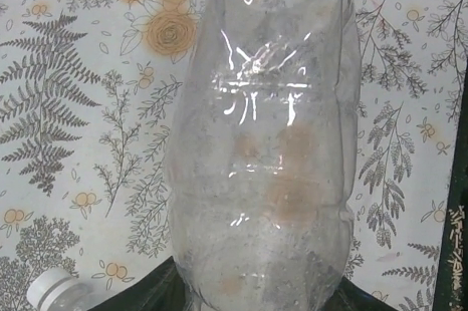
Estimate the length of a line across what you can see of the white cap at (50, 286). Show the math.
Actual size ≈ 2.9 cm
Endpoints: (33, 305), (66, 271)
Size in pixels = sqrt((66 - 33)^2 + (305 - 271)^2) = 47 px
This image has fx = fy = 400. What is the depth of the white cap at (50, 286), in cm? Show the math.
Distance = focal length * actual size / size in pixels = 400 * 2.9 / 47 = 24.7 cm
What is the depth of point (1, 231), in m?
0.307
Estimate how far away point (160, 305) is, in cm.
9.8
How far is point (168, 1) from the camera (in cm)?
32.7
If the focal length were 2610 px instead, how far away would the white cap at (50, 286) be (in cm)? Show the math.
Distance = focal length * actual size / size in pixels = 2610 * 2.9 / 47 = 161.0 cm
